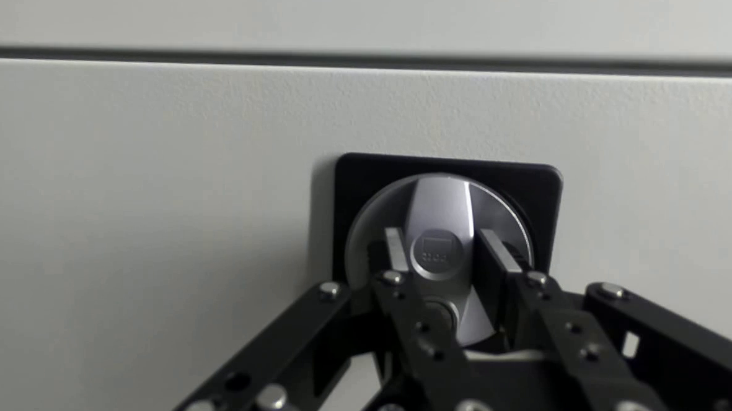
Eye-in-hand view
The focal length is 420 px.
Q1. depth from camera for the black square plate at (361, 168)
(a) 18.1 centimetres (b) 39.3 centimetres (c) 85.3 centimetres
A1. (a)

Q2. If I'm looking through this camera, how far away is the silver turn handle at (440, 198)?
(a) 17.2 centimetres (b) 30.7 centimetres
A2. (a)

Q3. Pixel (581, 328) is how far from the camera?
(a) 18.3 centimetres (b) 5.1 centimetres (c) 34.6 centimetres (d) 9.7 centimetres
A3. (d)

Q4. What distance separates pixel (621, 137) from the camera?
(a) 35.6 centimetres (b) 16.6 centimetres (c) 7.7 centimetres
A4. (b)

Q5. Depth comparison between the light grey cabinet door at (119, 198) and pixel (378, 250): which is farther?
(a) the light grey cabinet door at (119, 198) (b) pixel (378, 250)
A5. (a)

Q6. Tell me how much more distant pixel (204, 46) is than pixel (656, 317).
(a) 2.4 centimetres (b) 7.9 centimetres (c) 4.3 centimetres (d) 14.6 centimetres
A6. (b)

